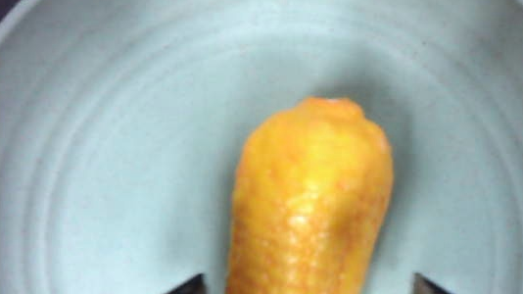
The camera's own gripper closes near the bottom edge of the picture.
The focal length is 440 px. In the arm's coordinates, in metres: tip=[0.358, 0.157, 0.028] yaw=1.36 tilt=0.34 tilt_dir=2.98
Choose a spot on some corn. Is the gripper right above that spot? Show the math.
Corn: at (303, 270)
Spot straight below the gripper: (310, 284)
Gap right in the picture ≈ -0.002 m
Gap up in the picture ≈ 0.009 m
Picture right, in the arm's axes = (cos(yaw), sin(yaw)) = (cos(1.36), sin(1.36)) = (0.209, 0.978)
Picture up, in the arm's axes = (-sin(yaw), cos(yaw)) = (-0.978, 0.209)
Move = gap right × picture right + gap up × picture up = -0.002 × (0.209, 0.978) + 0.009 × (-0.978, 0.209) = (-0.009, 0.000) m
Target = tip + move = (0.358, 0.157) + (-0.009, 0.000) = (0.349, 0.157) m
Length of the move = √((-0.009)² + 0.000²) = 0.009 m
Lined up (within 0.02 m)? 0.009 < 0.02, so yes
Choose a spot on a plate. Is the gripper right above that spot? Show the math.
Plate: at (96, 162)
Spot straight below the gripper: (310, 284)
Gap right in the picture ≈ -0.069 m
Gap up in the picture ≈ 0.037 m
Picture right, in the arm's axes = (cos(yaw), sin(yaw)) = (cos(1.36), sin(1.36)) = (0.209, 0.978)
Picture up, in the arm's axes = (-sin(yaw), cos(yaw)) = (-0.978, 0.209)
Move = gap right × picture right + gap up × picture up = -0.069 × (0.209, 0.978) + 0.037 × (-0.978, 0.209) = (-0.051, -0.060) m
Target = tip + move = (0.358, 0.157) + (-0.051, -0.060) = (0.307, 0.097) m
Length of the move = √((-0.051)² + (-0.060)²) = 0.079 m
Lined up (within 0.02 m)? 0.079 ≥ 0.02, so no
